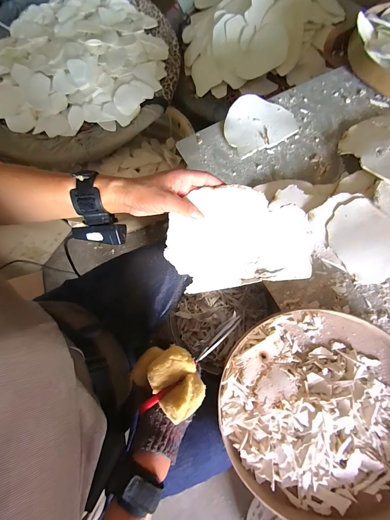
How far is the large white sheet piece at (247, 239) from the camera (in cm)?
33.1
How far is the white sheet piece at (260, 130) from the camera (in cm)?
50.6
